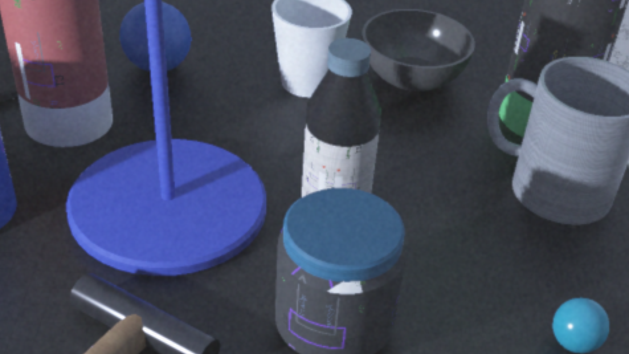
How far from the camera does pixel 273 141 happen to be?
2.655 ft

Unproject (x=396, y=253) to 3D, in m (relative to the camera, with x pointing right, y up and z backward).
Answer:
(0.053, -0.050, -0.570)

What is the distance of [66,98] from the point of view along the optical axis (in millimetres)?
756

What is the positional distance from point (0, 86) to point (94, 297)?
0.300 m

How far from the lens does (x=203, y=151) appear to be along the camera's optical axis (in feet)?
2.522

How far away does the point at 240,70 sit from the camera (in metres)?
0.895

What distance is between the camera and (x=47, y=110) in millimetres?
762

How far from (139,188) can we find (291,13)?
0.817ft

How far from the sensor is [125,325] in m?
0.599

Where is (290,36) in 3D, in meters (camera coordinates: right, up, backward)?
(-0.021, 0.128, -0.820)

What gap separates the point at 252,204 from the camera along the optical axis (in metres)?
0.719

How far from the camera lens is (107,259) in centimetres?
67.0
